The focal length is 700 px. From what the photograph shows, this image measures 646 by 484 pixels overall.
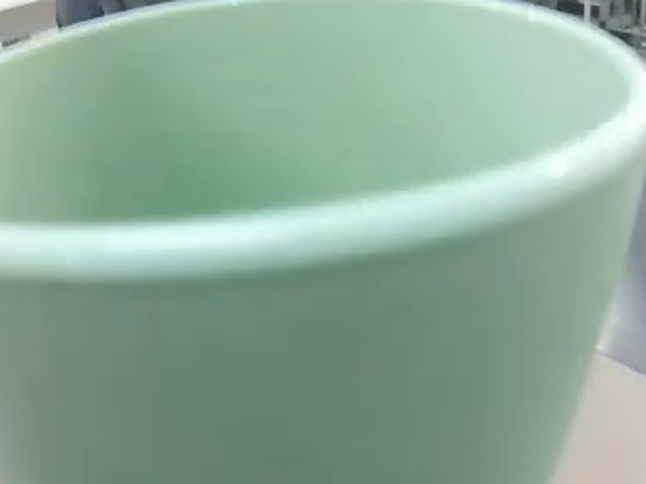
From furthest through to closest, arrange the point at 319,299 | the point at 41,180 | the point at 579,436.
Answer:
the point at 579,436
the point at 41,180
the point at 319,299

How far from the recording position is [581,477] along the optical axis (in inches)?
8.52

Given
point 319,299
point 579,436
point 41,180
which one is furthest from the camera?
point 579,436

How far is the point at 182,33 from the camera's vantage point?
4.15 inches

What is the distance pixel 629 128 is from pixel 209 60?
7.2 centimetres

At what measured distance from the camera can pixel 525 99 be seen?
0.299ft

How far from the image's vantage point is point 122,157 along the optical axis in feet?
0.35

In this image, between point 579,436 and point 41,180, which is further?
point 579,436

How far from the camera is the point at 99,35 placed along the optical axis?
0.10m

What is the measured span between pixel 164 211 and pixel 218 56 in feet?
0.09

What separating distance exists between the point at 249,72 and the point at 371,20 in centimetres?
2.1

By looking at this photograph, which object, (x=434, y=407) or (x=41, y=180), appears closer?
(x=434, y=407)

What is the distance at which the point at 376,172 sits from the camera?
0.11 metres

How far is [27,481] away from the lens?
0.193ft

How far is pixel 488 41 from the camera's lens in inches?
3.71

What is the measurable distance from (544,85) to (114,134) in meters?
0.06

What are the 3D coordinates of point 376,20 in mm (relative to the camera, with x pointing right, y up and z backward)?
(9, 34, -104)

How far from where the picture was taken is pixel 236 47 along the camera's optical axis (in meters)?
0.11

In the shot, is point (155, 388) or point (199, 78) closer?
point (155, 388)

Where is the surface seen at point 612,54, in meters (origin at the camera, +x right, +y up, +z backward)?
(0.031, 0.020, -0.069)

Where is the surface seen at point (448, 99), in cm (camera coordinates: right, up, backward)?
(1.9, 2.1, -10.2)

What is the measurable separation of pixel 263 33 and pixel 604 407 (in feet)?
0.67

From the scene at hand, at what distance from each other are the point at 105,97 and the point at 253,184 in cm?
3.0
